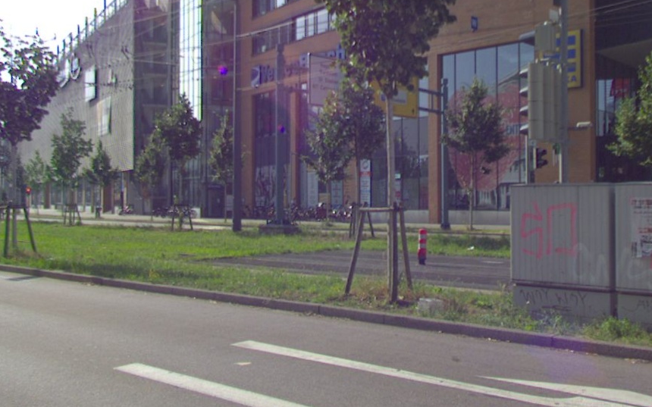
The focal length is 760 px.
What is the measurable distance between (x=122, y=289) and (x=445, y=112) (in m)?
29.0

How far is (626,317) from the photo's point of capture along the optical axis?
7.55 m

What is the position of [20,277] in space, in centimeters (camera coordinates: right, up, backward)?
(-576, -134, -1444)

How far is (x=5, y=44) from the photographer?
57.0 ft

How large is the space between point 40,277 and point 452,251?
12.0 metres

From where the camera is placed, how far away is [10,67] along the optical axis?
1794cm

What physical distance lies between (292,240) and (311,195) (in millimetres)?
29611

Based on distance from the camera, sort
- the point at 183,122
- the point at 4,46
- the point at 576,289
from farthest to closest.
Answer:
1. the point at 183,122
2. the point at 4,46
3. the point at 576,289

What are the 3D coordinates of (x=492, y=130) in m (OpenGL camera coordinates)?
(8.25, 3.50, -37.20)

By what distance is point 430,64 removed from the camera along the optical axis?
10.0 metres

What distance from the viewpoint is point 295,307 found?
30.3 feet

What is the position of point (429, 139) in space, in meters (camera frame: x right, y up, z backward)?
(6.56, 3.91, -47.63)

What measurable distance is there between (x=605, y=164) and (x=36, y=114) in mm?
36305

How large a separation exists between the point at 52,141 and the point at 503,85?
2598cm

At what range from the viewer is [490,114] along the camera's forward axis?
36.2 m

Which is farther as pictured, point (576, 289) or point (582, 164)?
point (582, 164)

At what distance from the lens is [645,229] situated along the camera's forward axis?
741 cm

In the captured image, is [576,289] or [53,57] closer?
[576,289]

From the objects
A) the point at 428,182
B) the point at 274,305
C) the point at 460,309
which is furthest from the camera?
the point at 428,182

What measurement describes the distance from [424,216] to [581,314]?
40.7 m

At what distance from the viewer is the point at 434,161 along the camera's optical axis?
47313 mm

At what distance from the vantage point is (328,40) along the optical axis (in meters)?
55.4

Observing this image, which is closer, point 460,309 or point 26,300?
point 460,309
